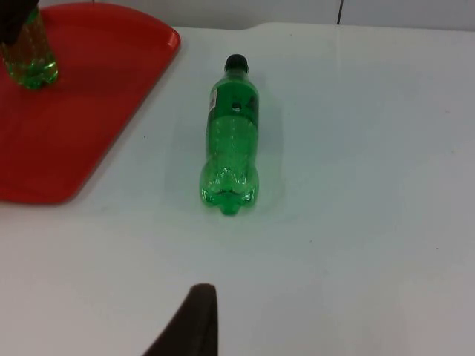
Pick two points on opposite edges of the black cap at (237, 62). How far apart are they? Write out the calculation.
Physical size: about 2.7 cm
Edge pixels: (227, 62), (247, 63)
Size in the image = sqrt((247 - 227)^2 + (63 - 62)^2) = 20 px
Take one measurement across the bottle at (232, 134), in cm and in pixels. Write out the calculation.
Physical size: about 5.7 cm
Edge pixels: (207, 134), (258, 134)
Size in the image = 258 - 207 = 51 px
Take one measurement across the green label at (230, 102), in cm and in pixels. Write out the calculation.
Physical size: about 5.4 cm
Edge pixels: (211, 100), (257, 105)
Size in the image = sqrt((257 - 211)^2 + (105 - 100)^2) = 46 px
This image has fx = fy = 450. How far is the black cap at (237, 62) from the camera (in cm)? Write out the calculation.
Depth = focal length * physical size / size in the image = 450 * 2.7 / 20 = 60.8 cm
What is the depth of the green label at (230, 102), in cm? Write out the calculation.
Depth = focal length * physical size / size in the image = 450 * 5.4 / 46 = 52.8 cm
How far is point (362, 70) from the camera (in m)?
0.645
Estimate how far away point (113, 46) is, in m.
0.684
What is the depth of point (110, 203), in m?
0.495
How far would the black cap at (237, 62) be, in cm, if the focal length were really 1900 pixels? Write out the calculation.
Depth = focal length * physical size / size in the image = 1900 * 2.7 / 20 = 256.5 cm
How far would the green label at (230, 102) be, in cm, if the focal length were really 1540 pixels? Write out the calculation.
Depth = focal length * physical size / size in the image = 1540 * 5.4 / 46 = 180.8 cm
